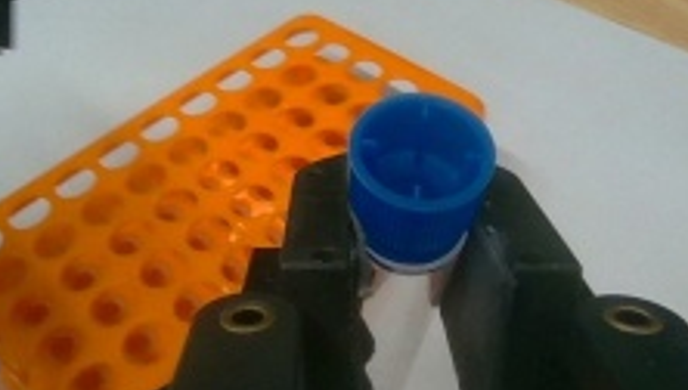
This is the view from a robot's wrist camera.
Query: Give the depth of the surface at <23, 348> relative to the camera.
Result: Approx. 9.4 inches.
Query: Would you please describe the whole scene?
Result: Two black gripper jaws are holding a tube with a blue screw cap. Behind it, an orange rack with rows of round holes rests on a white surface. A bit of a light brown, wood-like surface shows in the top right corner.
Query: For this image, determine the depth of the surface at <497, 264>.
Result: Approx. 3.0 inches.
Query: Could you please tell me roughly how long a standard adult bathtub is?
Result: About 1.5 metres.
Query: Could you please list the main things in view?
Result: A capped tube, a rack, gripper jaws and a white surface.
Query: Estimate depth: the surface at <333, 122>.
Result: Approx. 11.9 inches.
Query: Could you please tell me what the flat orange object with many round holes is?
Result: It is a rack for holding tubes.
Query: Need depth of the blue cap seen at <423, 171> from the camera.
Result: Approx. 2.8 inches.
